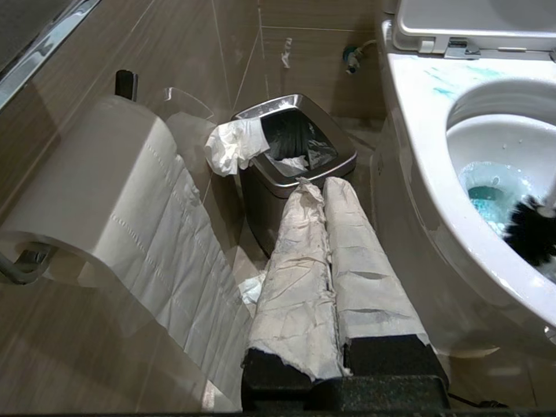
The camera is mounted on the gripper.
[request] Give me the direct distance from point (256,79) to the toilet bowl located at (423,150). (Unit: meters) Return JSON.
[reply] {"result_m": 0.621}
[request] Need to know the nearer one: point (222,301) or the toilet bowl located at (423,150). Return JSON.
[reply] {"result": "point (222,301)"}
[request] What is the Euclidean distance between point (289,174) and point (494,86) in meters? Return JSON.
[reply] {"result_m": 0.357}
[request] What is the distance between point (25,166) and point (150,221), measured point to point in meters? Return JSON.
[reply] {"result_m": 0.103}
